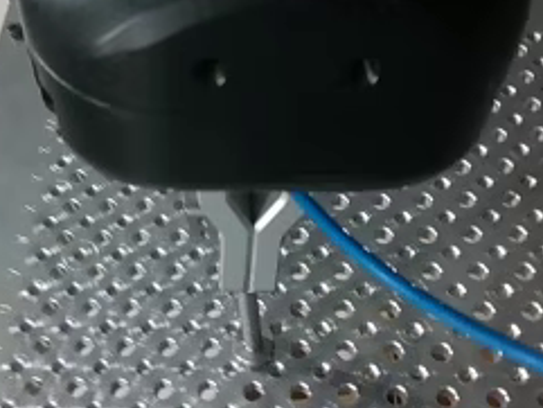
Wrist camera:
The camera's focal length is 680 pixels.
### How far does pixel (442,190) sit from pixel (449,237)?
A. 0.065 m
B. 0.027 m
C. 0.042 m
B. 0.027 m

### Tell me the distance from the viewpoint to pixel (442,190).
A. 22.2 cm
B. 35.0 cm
B. 35.0 cm

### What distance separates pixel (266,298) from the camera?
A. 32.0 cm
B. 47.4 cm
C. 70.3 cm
A. 32.0 cm

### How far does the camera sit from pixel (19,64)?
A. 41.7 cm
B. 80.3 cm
A. 41.7 cm

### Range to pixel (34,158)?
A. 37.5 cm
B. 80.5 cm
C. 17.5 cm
A. 37.5 cm

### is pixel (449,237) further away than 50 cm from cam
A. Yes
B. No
B. No

